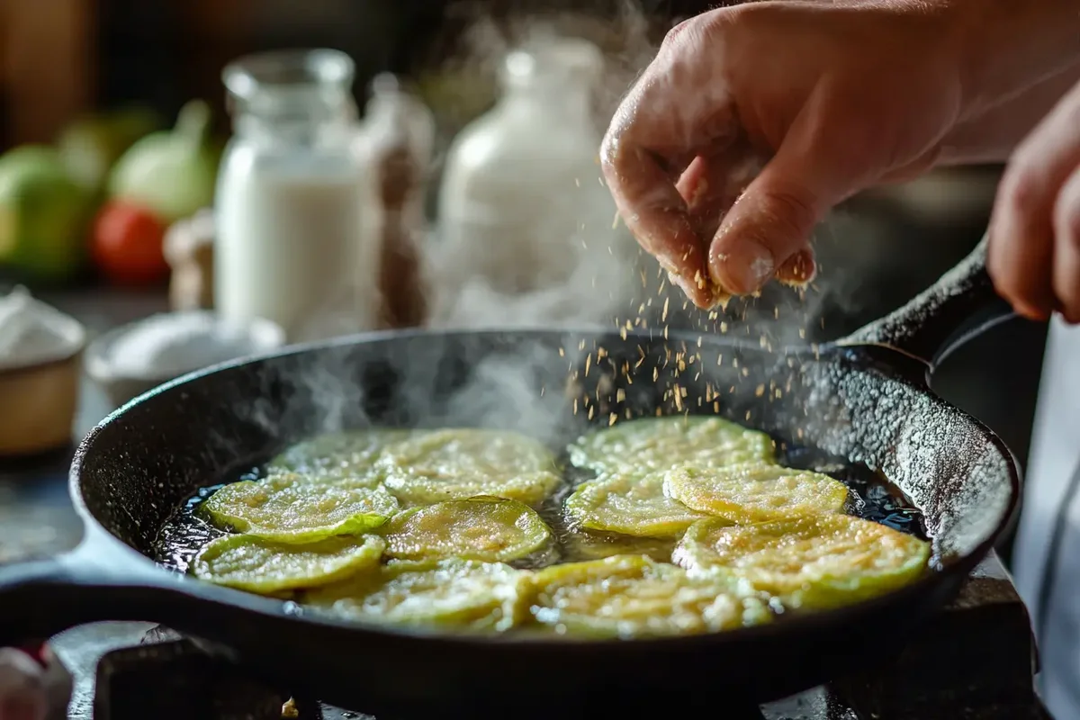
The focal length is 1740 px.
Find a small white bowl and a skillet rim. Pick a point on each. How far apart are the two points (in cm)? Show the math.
Small white bowl: at (156, 377), depth ~ 79.0 cm
Skillet rim: at (547, 644), depth ~ 50.2 cm
Gap in the image plane ~ 19.2 cm
Depth gap = 79.0 - 50.2 = 28.8 cm
Distance = sqrt(gap in the image plane**2 + depth gap**2) = sqrt(19.2**2 + 28.8**2) = 34.6 cm
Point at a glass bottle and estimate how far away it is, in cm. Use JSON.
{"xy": [292, 196], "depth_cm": 89.1}
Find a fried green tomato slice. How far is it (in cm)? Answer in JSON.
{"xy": [806, 558], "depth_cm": 58.3}
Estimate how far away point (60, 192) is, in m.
1.02
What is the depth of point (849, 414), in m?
0.67
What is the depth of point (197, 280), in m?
0.95
